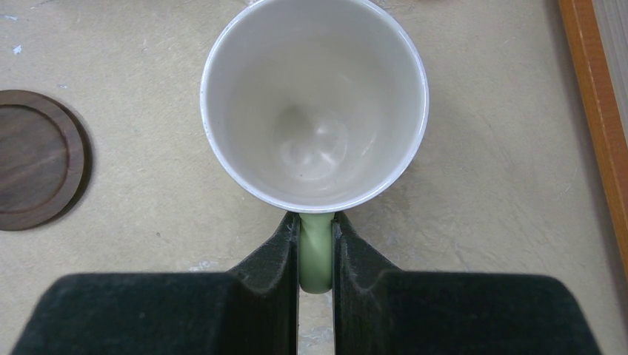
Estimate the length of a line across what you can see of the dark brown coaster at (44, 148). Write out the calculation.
Real span ~ 8.0 cm
Edge pixels: (44, 96), (44, 221)
Span in the image = 221 - 96 = 125 px
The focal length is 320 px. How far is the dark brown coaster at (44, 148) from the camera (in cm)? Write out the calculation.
Depth = focal length * real span / span in the image = 320 * 8.0 / 125 = 20.5 cm
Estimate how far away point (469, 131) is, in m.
0.230
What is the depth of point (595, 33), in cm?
21.5
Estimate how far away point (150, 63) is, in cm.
21.6
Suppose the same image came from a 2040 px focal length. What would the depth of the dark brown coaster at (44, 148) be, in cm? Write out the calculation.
Depth = focal length * real span / span in the image = 2040 * 8.0 / 125 = 130.6 cm
